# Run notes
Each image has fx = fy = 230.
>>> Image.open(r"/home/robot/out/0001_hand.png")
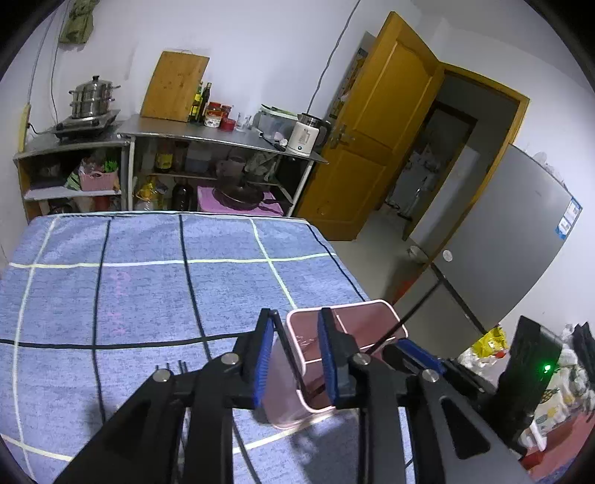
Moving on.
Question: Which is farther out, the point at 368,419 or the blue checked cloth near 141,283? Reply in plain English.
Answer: The farther one is the blue checked cloth near 141,283.

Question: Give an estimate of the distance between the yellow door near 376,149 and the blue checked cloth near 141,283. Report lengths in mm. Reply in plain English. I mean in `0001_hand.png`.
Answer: Straight line: 1706 millimeters.

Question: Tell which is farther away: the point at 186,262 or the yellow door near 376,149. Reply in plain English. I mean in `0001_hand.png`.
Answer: The yellow door near 376,149 is further.

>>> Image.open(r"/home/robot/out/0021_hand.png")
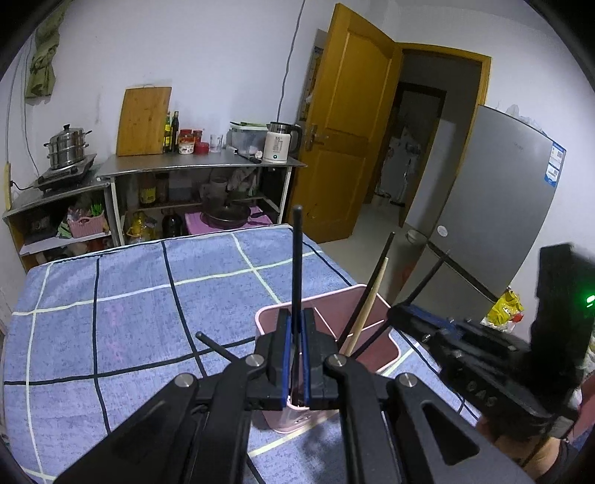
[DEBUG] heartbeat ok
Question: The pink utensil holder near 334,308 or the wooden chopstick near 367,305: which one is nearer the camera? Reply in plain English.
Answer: The wooden chopstick, by the look of it.

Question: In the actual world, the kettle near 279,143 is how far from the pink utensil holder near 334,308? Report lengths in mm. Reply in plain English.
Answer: 1135 millimeters or so.

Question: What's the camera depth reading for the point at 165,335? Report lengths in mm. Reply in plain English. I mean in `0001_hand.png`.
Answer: Depth: 263 millimeters.

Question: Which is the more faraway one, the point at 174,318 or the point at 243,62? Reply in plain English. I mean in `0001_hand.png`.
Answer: The point at 243,62 sits farther back.

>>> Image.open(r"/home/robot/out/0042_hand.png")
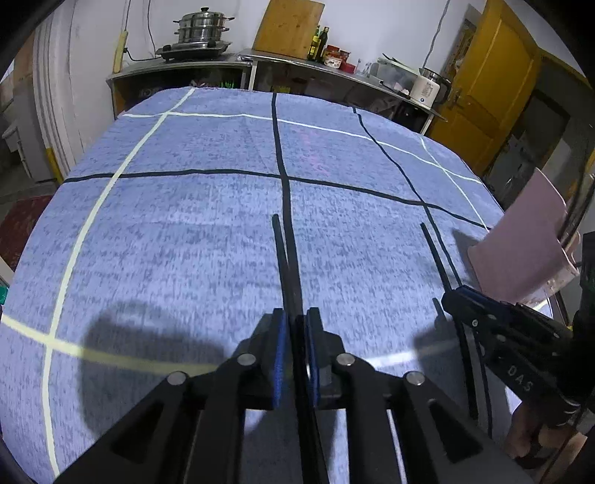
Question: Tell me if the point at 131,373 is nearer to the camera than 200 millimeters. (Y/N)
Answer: Y

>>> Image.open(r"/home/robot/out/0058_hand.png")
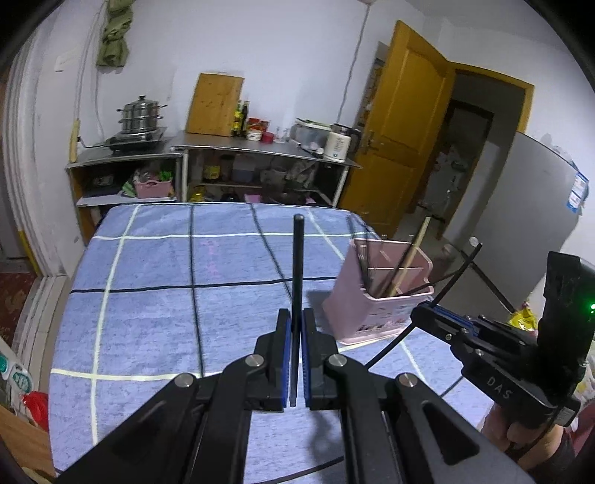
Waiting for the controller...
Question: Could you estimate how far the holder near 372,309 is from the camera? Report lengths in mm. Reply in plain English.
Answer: It's 295 millimeters away.

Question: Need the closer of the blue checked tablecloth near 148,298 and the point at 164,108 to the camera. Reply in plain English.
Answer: the blue checked tablecloth near 148,298

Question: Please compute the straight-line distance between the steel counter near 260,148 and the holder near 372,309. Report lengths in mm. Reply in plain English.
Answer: The distance is about 1164 millimeters.

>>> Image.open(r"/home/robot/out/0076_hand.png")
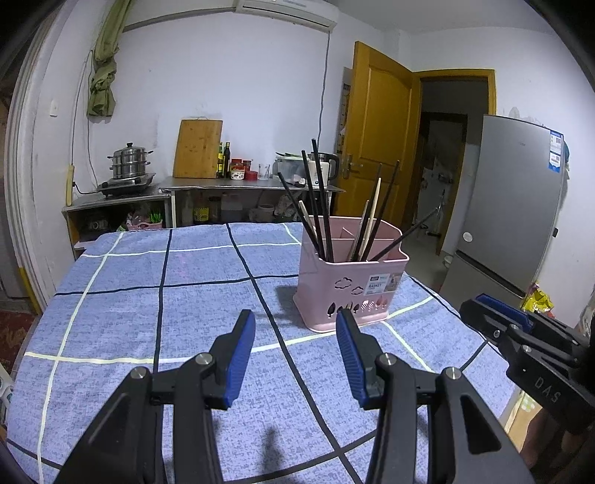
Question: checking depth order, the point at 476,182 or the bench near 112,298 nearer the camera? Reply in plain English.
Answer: It's the bench near 112,298.

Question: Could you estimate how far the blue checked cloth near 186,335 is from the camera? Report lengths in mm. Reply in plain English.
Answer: Approximately 266 millimeters.

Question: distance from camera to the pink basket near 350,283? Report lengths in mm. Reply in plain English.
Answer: Its depth is about 290 millimeters.

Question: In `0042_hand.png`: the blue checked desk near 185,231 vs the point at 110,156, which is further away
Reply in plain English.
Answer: Farther: the point at 110,156

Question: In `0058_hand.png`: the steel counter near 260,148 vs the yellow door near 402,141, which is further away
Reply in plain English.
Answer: The yellow door, I'd say.

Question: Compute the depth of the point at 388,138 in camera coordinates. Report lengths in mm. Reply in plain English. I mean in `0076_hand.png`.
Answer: The point at 388,138 sits about 1577 millimeters away.

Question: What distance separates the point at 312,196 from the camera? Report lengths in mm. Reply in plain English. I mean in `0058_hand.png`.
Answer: 1756 millimeters from the camera.

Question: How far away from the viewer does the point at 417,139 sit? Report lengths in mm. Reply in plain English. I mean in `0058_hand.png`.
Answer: About 1522 millimeters from the camera.

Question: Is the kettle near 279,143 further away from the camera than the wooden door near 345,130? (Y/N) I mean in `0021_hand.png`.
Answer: N

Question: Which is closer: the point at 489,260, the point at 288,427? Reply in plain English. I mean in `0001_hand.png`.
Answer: Closer: the point at 288,427

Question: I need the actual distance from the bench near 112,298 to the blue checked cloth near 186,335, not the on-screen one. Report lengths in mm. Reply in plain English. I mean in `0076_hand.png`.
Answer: About 166 millimeters, straight-line.

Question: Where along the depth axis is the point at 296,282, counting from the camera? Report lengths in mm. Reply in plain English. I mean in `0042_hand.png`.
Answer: That's 143 millimeters.

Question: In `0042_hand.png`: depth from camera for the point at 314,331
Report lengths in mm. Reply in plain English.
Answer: Roughly 98 millimeters from the viewpoint.

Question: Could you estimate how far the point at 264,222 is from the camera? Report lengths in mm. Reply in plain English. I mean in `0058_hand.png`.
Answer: Close to 568 millimeters.

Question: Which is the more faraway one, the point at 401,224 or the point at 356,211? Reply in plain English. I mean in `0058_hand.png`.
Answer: The point at 401,224 is farther.

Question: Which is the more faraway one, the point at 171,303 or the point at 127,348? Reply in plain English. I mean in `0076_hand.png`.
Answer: The point at 171,303 is the more distant one.

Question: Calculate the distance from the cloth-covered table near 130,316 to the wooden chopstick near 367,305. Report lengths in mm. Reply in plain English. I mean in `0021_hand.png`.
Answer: I'd say 352 millimeters.

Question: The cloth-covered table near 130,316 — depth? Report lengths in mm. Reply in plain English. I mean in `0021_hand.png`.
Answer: 295 millimeters.

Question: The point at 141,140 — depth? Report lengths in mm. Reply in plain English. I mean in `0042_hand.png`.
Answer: It's about 196 millimeters away.

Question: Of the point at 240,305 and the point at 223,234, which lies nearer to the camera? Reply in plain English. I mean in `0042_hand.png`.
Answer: It's the point at 240,305.

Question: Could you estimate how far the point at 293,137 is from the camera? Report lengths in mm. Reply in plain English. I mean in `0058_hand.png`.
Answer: I'd estimate 1530 millimeters.

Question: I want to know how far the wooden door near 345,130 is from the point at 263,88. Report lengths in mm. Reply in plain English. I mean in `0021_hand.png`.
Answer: My estimate is 662 millimeters.

